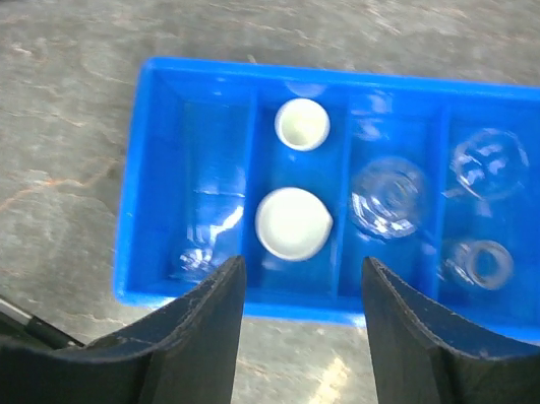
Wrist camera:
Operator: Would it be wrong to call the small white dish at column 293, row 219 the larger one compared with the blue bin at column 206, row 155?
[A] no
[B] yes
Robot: [B] yes
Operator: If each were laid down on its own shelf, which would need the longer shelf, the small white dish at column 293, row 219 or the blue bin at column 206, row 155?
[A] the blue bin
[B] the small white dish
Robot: [A] the blue bin
